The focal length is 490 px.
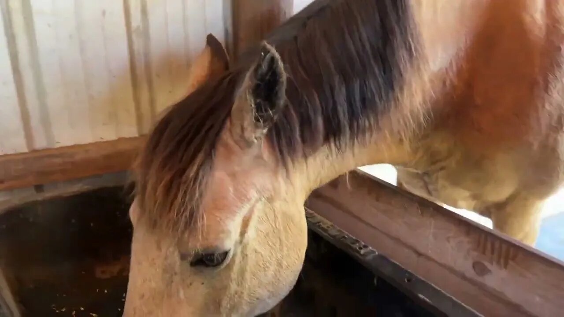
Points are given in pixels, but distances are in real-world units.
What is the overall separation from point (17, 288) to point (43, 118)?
36 centimetres

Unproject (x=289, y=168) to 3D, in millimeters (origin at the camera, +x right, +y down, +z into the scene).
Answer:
(11, 14, 665)

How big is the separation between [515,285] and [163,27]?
0.88m

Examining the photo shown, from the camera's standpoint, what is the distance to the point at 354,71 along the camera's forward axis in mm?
690

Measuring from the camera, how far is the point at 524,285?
0.77m

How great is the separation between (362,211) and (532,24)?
0.46 m

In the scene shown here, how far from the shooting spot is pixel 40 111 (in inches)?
42.1

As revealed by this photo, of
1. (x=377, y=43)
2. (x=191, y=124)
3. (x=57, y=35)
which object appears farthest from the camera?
(x=57, y=35)

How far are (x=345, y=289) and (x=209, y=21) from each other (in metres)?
0.69

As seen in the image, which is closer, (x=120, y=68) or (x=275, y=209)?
(x=275, y=209)

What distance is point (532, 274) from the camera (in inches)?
30.8

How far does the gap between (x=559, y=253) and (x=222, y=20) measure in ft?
4.21

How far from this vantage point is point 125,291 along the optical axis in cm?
107

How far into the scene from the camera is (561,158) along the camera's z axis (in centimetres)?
85

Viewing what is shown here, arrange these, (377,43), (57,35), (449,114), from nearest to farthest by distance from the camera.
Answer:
(377,43)
(449,114)
(57,35)

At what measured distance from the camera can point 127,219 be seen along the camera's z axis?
1.12 metres

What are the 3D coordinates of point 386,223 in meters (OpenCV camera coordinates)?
(0.20, 0.13, 0.95)

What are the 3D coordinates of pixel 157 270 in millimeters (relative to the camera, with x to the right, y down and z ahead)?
(-150, 136, 586)

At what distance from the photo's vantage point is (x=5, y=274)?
3.20 feet

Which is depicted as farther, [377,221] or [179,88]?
[179,88]

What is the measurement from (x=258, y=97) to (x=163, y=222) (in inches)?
7.4

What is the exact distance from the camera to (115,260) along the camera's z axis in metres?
1.14

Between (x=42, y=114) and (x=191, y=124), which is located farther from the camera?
(x=42, y=114)
